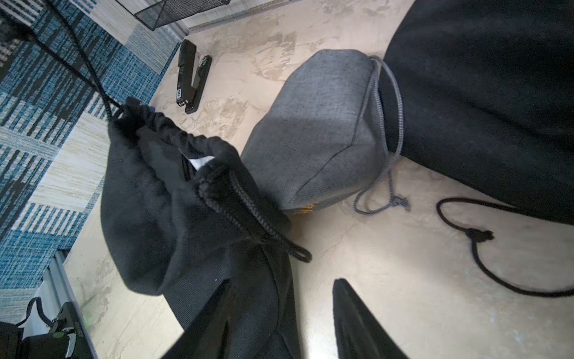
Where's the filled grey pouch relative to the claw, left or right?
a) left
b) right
b
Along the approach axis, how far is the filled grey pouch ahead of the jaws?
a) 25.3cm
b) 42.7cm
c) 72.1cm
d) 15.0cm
d
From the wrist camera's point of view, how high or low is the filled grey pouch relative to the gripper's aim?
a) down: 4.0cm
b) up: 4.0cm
b
